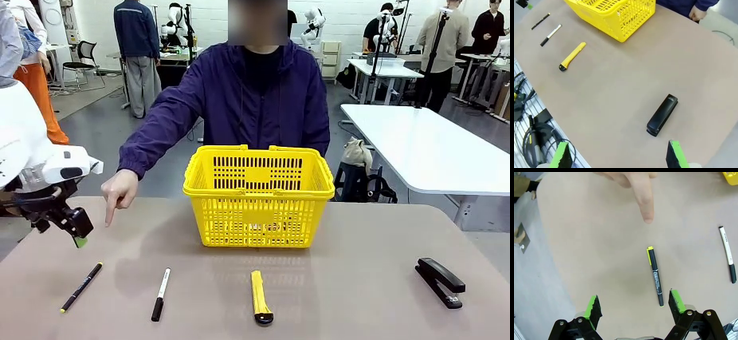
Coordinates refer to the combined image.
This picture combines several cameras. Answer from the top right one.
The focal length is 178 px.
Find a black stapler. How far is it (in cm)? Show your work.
Position in the image: (662, 115)
Edge pixels: (649, 133), (673, 96)
Span in the image = √((673 − 649)² + (133 − 96)²) = 44 px
Real span ≈ 11.5 cm
Distance = focal length × real span ÷ span in the image = 178 × 11.5 ÷ 44 = 46.5 cm
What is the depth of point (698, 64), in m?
0.490
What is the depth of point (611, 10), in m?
0.458
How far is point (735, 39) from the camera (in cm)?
128.9
